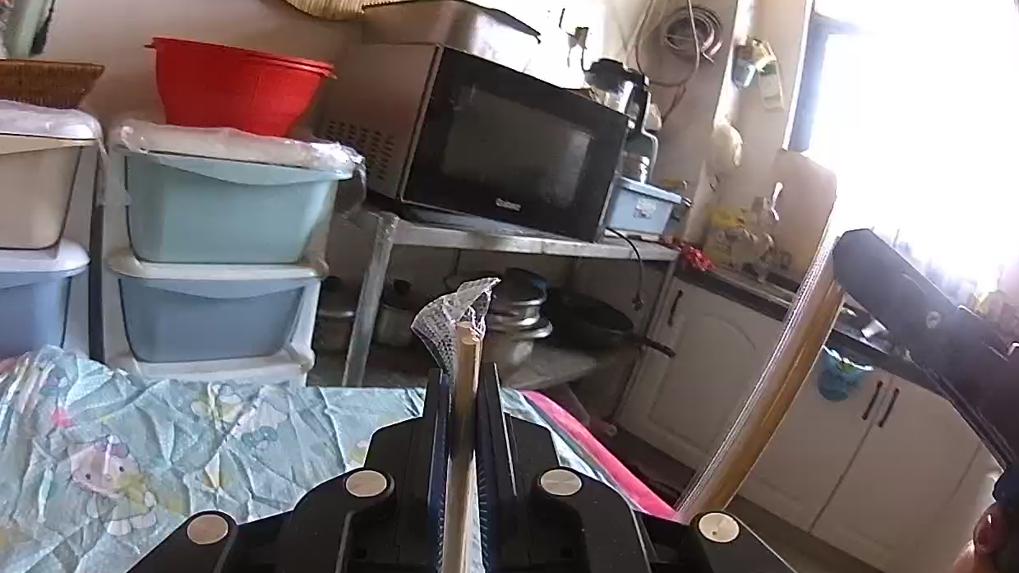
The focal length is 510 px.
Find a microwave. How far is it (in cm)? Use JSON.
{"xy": [451, 130], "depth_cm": 78.0}
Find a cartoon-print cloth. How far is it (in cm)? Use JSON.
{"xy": [85, 464], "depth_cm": 36.4}
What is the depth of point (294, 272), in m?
0.713
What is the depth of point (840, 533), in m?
1.098
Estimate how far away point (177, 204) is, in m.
0.563
